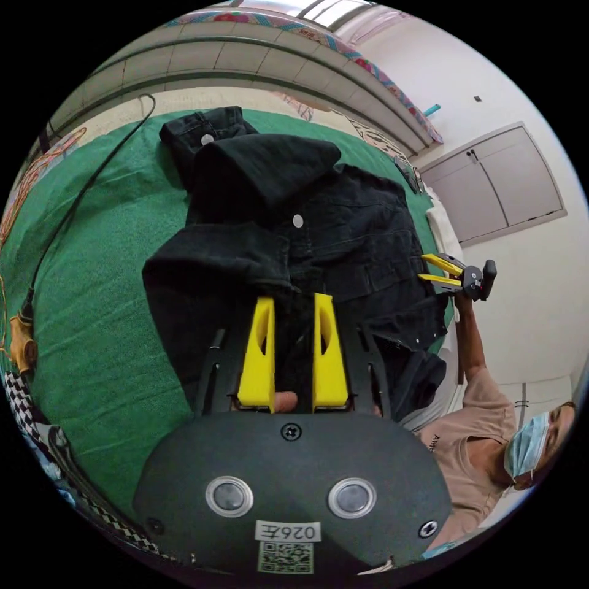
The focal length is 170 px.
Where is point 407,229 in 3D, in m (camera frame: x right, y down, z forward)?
(0.278, -0.177, 0.369)

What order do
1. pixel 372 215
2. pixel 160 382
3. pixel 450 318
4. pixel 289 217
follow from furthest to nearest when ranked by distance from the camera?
pixel 450 318
pixel 372 215
pixel 289 217
pixel 160 382

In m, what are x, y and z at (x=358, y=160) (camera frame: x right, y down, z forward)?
(0.155, -0.360, 0.347)

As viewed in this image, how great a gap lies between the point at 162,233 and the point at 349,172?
1.179 ft

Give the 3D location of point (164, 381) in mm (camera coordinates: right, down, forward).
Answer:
(-135, 83, 129)

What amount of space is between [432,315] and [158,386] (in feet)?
1.799

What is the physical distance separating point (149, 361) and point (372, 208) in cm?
43.1

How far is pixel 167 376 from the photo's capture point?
132 mm

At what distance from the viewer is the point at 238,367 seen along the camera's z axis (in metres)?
0.072

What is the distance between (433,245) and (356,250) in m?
0.532

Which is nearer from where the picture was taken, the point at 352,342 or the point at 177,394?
the point at 352,342

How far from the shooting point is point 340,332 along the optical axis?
92 millimetres

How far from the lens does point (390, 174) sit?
43.9cm

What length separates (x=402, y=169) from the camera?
518mm

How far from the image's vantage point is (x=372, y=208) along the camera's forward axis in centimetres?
31.0

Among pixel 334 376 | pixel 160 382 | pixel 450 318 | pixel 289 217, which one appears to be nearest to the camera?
pixel 334 376

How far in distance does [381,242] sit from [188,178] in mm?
339

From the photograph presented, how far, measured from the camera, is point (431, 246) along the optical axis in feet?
1.693

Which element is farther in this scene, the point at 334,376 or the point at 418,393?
the point at 418,393

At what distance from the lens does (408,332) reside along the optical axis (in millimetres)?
315

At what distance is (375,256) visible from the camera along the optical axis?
11.52 inches

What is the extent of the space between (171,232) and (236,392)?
7.31 inches

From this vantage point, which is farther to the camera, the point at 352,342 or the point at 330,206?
the point at 330,206
